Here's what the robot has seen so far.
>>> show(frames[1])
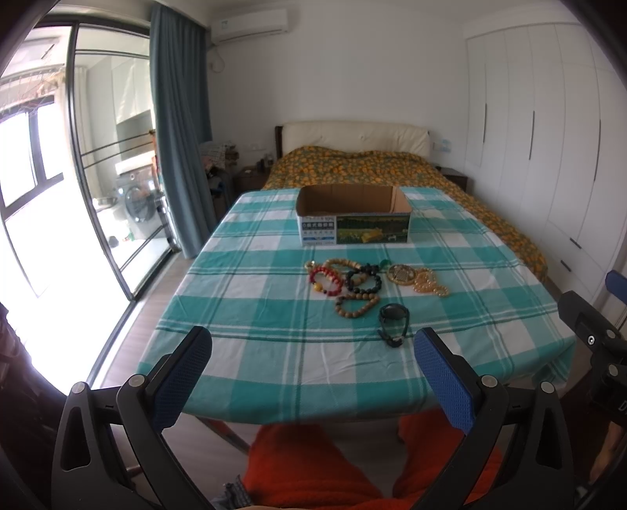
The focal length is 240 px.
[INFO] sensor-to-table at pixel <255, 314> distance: 0.42 meters
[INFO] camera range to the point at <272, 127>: 2.41 meters
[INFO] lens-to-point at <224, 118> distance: 2.34 meters
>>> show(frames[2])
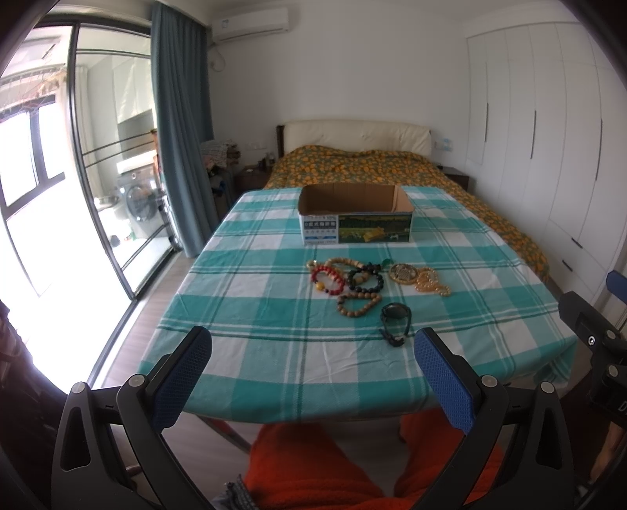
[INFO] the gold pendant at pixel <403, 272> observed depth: 0.48 meters
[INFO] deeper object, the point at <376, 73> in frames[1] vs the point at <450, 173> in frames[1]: the point at <450, 173> in frames[1]
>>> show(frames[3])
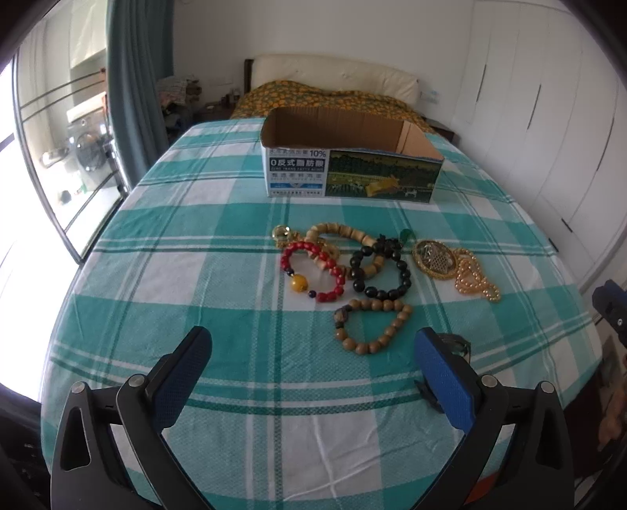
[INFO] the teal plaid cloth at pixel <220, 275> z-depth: 0.25 meters
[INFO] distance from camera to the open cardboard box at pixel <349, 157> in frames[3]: 0.31 meters
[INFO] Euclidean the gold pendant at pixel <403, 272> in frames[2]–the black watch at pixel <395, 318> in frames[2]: 0.13 meters
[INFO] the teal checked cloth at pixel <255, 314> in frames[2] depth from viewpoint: 0.41 meters
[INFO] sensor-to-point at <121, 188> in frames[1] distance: 2.02 meters
